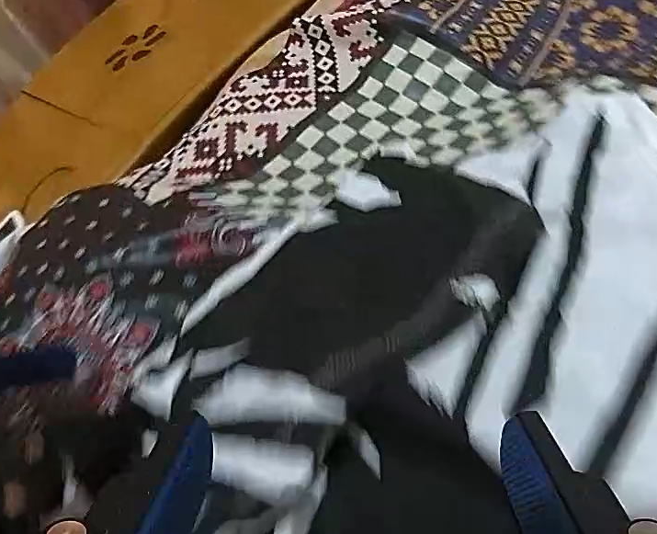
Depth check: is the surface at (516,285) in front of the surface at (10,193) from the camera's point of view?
Yes.
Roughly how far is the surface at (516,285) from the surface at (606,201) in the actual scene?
Approx. 4.8 centimeters.
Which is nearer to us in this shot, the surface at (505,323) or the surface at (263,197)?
The surface at (505,323).
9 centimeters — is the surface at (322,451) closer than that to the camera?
No.
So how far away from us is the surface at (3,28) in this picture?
Approx. 119.9 centimeters.
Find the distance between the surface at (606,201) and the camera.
Approx. 18.7 centimeters.
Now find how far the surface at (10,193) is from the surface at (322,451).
Approx. 48.9 centimeters.
